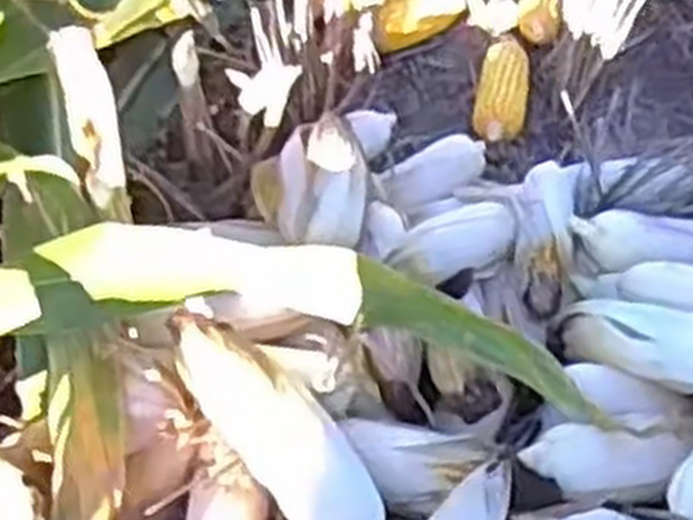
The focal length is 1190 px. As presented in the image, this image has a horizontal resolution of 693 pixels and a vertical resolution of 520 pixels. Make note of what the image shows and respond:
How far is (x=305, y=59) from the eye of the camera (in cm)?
126.1

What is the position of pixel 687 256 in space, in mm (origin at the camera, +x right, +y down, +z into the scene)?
(309, -3, 1058)

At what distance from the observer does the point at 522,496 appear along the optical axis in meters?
0.88

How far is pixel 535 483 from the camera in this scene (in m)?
0.88

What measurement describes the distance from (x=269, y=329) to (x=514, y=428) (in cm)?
22.0

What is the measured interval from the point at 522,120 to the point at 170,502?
573 mm

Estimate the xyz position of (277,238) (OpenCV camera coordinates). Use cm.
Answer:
(-6.2, -1.9, 108.9)

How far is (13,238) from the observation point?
980mm

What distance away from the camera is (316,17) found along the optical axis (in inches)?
49.59

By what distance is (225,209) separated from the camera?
4.088 feet

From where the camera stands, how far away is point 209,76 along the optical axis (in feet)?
4.01

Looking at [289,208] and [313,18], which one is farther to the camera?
[313,18]

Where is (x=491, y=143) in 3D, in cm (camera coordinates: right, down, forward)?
(15.5, -12.5, 126.5)

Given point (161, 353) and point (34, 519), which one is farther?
point (161, 353)

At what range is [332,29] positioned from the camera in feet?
4.08

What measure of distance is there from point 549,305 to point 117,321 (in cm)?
36.7

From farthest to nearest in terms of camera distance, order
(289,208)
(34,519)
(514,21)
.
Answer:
(514,21), (289,208), (34,519)

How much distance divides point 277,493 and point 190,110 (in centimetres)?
45.1

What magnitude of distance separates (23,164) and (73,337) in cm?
15.4

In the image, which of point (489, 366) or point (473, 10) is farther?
point (473, 10)

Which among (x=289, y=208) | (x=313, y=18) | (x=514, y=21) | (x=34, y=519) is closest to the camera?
(x=34, y=519)

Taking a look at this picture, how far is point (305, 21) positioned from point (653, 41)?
0.50 meters

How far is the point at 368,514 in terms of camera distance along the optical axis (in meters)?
0.88
